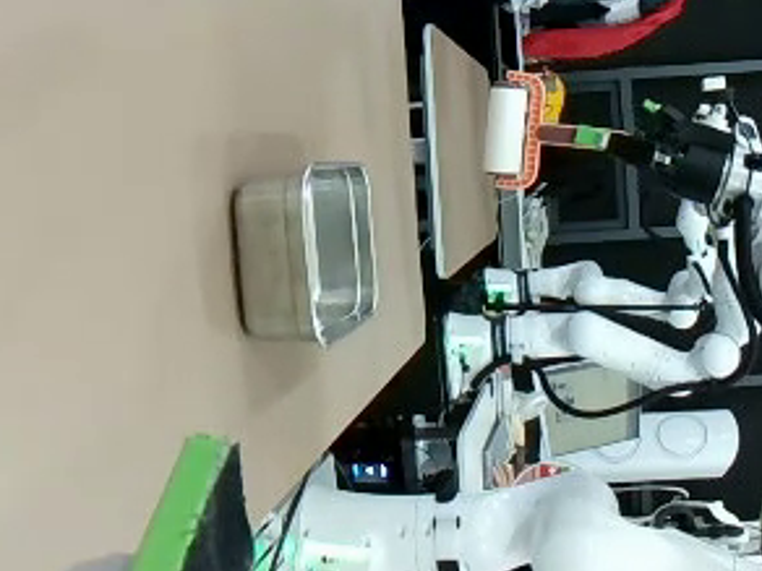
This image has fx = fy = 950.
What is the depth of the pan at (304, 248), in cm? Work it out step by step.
Actual span ≈ 11.4 cm
Edge pixels: (297, 169), (311, 343)
Span in the image = sqrt((311 - 297)^2 + (343 - 169)^2) = 175 px
Distance = focal length * actual span / span in the image = 950 * 11.4 / 175 = 61.9 cm
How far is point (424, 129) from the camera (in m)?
2.104
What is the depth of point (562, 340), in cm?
214.0
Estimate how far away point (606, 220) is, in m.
4.915
